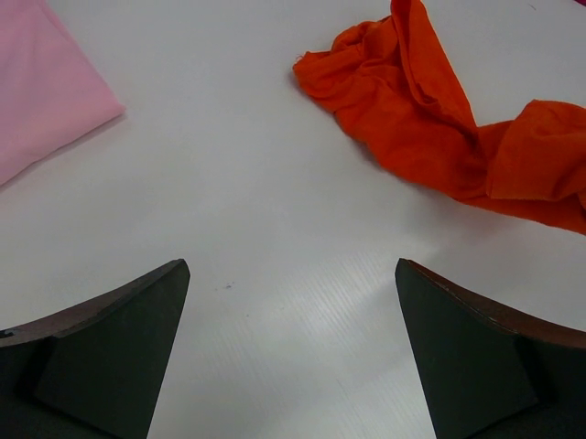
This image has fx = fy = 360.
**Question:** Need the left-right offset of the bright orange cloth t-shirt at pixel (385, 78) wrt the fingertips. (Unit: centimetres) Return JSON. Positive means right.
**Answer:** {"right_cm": 10.1}

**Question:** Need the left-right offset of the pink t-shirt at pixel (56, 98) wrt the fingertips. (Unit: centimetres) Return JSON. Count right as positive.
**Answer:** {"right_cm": -25.4}

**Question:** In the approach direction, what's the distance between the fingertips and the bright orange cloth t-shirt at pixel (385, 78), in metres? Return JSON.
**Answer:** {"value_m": 0.293}

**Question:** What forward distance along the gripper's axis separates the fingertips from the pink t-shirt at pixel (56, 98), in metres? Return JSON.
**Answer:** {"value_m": 0.263}

